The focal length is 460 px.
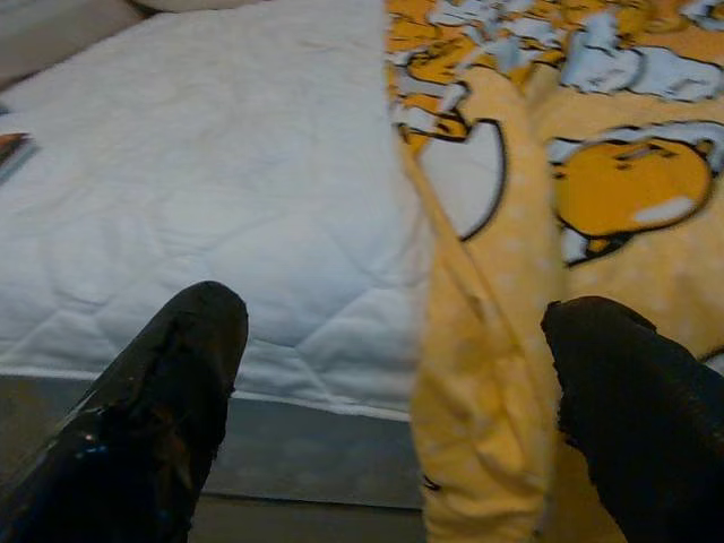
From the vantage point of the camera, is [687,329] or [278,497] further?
[278,497]

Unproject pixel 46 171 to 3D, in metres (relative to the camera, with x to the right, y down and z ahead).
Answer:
(-0.388, -0.122, 0.568)

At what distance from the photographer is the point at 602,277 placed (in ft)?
1.071

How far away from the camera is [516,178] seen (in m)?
0.339

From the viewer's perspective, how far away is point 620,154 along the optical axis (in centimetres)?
40.2

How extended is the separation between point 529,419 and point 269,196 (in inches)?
12.14

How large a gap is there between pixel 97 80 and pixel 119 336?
67.6cm

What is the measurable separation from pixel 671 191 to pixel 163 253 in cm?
43.2

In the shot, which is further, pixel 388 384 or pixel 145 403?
pixel 388 384

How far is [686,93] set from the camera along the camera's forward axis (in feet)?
1.548

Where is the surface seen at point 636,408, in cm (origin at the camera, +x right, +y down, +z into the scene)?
(4.3, 2.1, 7.1)

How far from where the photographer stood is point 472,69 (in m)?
0.451

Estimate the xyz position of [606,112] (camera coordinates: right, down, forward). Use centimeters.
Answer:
(24.7, -15.8, 46.2)

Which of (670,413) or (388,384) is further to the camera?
(388,384)

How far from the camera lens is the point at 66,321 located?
0.412m

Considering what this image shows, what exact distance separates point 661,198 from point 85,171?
0.603 meters

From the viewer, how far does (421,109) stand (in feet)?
1.713

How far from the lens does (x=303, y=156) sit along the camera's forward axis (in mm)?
510

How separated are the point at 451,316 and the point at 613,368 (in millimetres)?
257

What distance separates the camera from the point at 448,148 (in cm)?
38.4

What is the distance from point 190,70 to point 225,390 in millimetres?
884

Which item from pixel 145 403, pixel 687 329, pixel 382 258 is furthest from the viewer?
pixel 382 258

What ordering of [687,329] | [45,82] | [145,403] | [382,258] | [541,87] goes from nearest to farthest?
1. [145,403]
2. [687,329]
3. [382,258]
4. [541,87]
5. [45,82]
